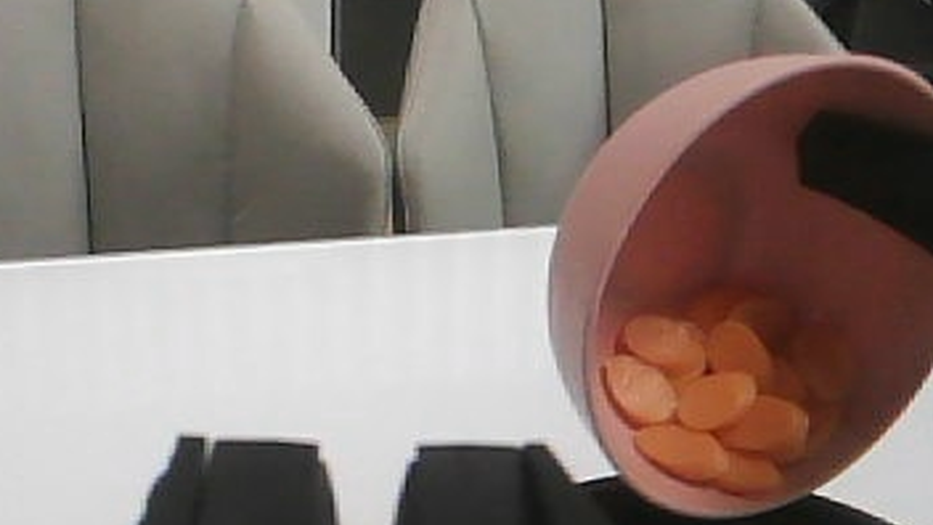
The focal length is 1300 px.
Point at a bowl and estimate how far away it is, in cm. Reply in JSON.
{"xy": [690, 202], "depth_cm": 38.7}
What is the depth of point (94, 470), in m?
0.631
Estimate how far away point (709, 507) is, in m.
0.361
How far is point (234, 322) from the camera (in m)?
0.788
